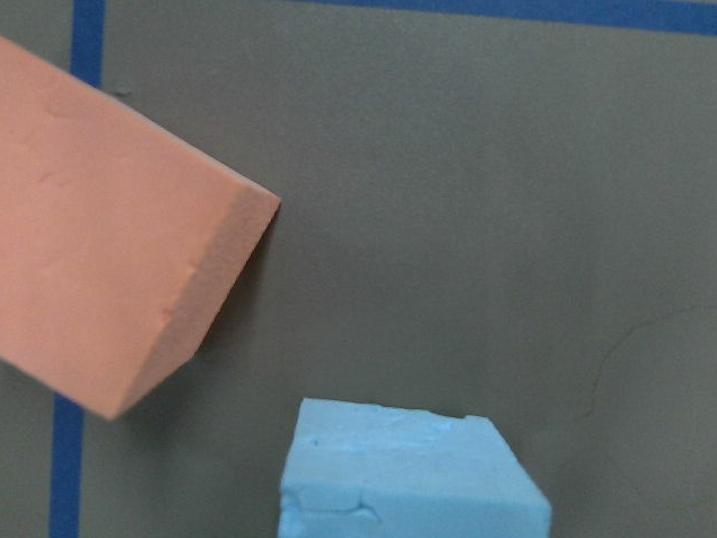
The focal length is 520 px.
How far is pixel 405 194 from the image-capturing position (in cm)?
16.7

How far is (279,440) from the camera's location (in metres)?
0.172

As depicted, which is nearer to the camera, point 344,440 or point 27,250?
point 27,250

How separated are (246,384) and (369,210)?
0.070 meters

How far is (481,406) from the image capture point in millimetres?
172

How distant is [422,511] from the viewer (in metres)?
0.109

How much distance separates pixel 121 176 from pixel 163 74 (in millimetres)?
70

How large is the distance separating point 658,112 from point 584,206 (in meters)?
0.038

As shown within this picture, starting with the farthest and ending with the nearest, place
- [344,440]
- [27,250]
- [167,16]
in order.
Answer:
[167,16], [344,440], [27,250]

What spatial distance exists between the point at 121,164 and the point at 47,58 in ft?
0.279

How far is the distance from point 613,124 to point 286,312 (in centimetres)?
12.1

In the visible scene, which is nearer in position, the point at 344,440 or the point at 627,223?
the point at 344,440

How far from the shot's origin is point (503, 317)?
170 millimetres

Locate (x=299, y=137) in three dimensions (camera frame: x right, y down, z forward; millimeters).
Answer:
(-19, -42, 165)

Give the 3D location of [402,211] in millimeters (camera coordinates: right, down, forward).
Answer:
(14, -18, 167)

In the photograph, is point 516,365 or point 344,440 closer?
point 344,440

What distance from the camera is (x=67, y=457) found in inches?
6.79

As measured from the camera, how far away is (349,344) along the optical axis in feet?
0.558

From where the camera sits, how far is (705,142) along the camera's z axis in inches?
6.58

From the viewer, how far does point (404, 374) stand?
0.171 meters

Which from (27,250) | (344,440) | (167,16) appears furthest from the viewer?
(167,16)

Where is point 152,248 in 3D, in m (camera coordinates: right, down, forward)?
(-0.043, -0.004, 0.110)
